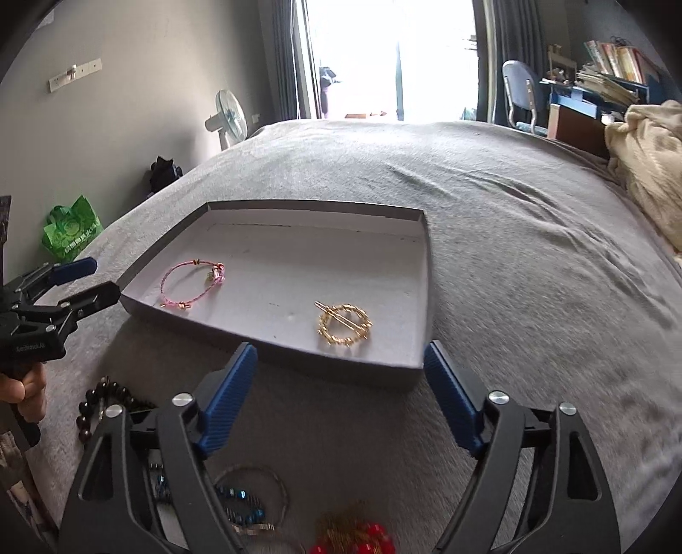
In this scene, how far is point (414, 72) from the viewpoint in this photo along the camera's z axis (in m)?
1.873

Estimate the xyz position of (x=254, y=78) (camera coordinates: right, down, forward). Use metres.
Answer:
(-0.771, -1.874, 1.817)

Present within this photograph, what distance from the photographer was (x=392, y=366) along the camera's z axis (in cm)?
13.5

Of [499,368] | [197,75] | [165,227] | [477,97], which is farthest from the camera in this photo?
[477,97]

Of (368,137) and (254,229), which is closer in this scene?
(254,229)

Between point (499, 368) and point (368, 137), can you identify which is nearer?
point (499, 368)

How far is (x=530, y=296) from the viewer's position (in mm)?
201

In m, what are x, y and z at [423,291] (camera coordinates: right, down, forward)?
(0.071, 0.010, 0.209)

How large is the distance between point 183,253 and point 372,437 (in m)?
0.300

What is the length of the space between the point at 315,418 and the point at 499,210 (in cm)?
35.8

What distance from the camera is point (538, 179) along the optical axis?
431 mm

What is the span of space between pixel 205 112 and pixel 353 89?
166.0 centimetres

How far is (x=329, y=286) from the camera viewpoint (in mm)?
240

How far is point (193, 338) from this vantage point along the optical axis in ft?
0.624

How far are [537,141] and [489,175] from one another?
0.567 m

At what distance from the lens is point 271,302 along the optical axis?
0.743ft

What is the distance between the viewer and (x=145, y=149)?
3.698 feet

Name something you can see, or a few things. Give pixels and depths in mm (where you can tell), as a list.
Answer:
- green bag [70, 232]
- cream blanket [648, 166]
- pink cord bracelet [192, 284]
- gold ring-shaped hair clip [344, 325]
- shallow grey box tray [341, 362]: 144 mm
- fan [228, 119]: 1416 mm
